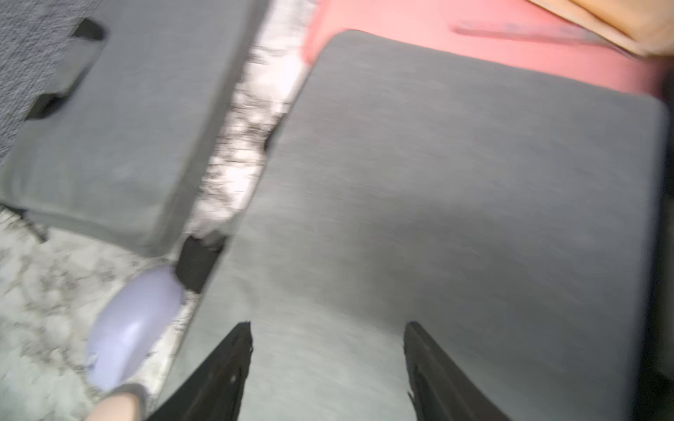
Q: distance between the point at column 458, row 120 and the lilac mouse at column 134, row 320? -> 32.8 cm
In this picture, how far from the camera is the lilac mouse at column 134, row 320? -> 21.5 cm
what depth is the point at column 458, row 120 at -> 19.4 cm
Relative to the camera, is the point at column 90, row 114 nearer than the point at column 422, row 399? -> no
